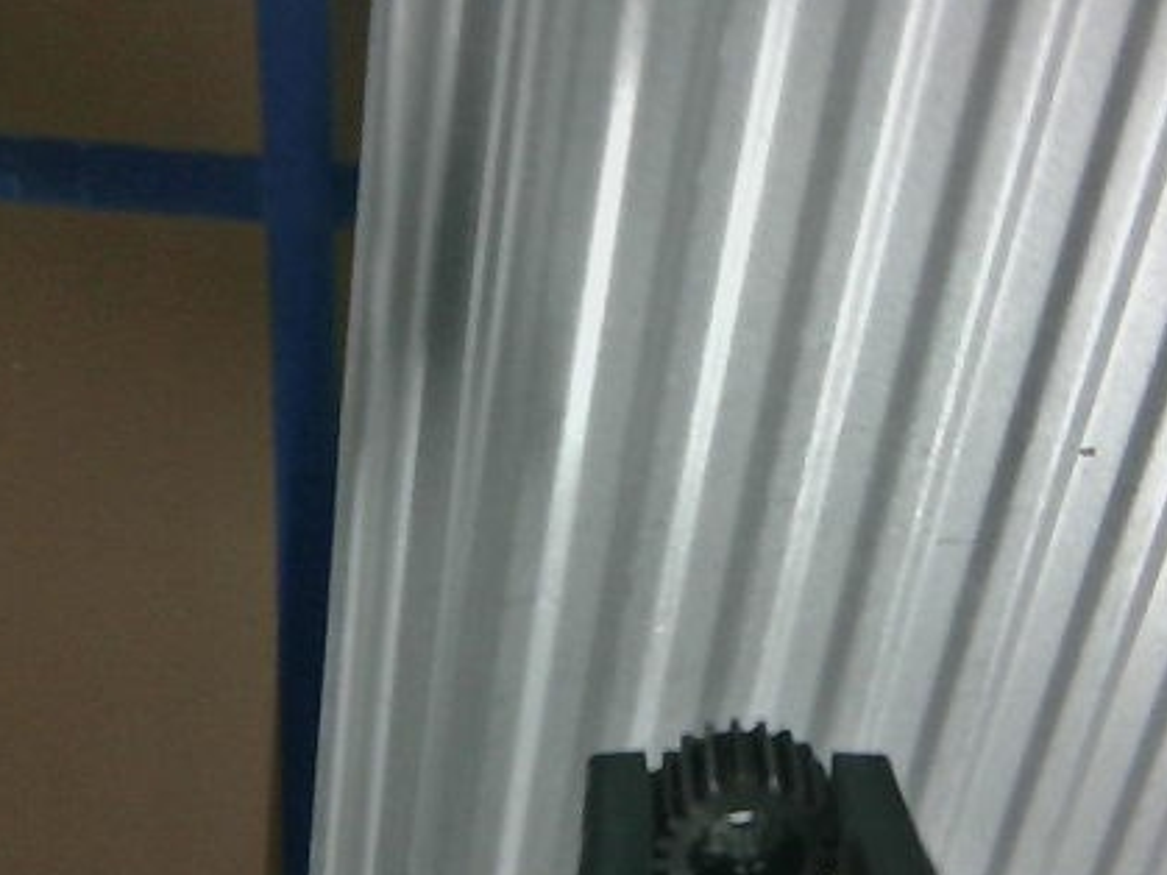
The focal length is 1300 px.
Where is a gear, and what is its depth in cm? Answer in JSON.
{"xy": [745, 812], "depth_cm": 14.5}
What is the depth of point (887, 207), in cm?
19.4
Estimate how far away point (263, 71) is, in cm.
18.4
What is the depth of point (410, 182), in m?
0.187
